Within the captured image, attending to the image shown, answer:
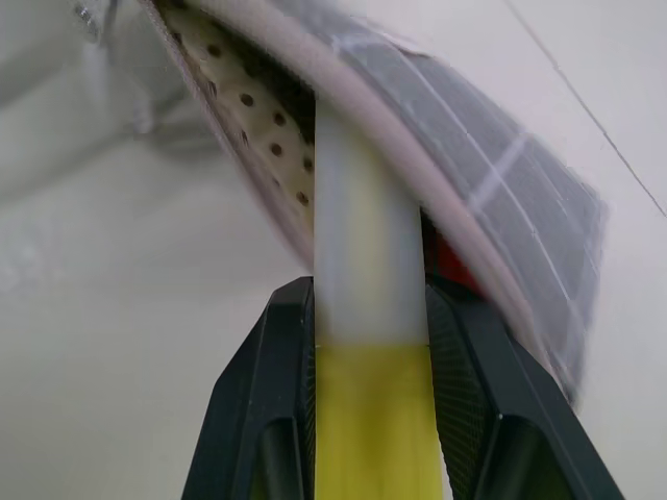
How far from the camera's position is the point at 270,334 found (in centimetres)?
7.3

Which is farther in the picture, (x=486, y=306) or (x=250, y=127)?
(x=250, y=127)

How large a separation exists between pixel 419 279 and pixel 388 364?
0.019 metres

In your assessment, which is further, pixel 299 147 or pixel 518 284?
pixel 299 147

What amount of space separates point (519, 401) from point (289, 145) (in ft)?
0.256

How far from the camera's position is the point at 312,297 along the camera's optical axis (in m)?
0.088

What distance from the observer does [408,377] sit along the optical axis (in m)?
0.083

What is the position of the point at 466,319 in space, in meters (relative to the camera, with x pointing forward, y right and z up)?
(0.072, 0.024, -0.012)

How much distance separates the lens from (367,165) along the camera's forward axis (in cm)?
8.9

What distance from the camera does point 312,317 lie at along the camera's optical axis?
85 millimetres

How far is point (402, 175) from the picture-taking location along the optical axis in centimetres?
8.5

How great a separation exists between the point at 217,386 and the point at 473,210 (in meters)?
0.056

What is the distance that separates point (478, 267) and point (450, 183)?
17mm

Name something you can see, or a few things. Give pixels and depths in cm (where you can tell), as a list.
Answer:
- red marker (451, 260)
- yellow highlighter (370, 418): 8.2 cm

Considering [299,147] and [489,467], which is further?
[299,147]

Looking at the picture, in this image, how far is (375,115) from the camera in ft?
0.257

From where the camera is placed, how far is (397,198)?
8.8 cm

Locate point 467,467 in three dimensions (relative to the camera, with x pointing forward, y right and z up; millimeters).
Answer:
(66, 23, -35)
